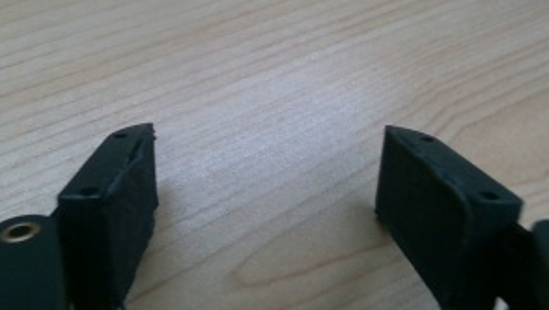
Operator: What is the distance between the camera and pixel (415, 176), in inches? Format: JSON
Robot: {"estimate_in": 3.2}
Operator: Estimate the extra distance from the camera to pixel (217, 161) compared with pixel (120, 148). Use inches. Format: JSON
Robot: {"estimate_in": 1.4}
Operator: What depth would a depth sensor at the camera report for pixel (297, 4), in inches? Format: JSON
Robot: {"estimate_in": 5.8}
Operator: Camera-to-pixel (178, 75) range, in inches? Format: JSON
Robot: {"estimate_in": 5.0}
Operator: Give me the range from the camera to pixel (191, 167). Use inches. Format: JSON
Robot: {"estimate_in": 4.5}
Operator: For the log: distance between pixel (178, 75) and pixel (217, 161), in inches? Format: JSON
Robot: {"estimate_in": 1.3}
